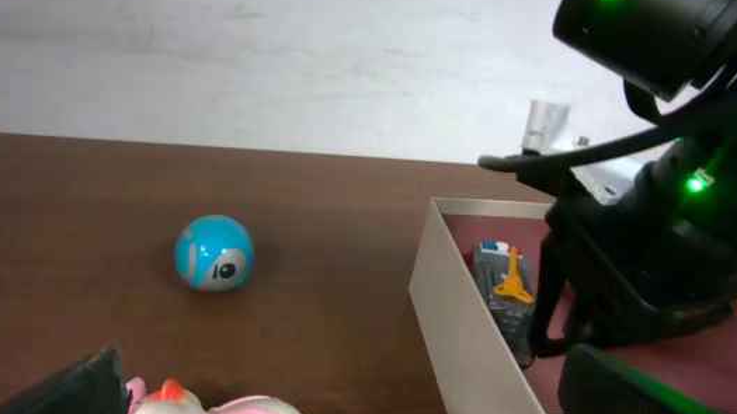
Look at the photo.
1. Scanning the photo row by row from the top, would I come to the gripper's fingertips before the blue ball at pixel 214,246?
no
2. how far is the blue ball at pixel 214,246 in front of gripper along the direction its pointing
0.216 m
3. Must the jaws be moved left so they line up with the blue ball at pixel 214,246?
yes
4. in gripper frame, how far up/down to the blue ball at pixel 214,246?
0.098 m down
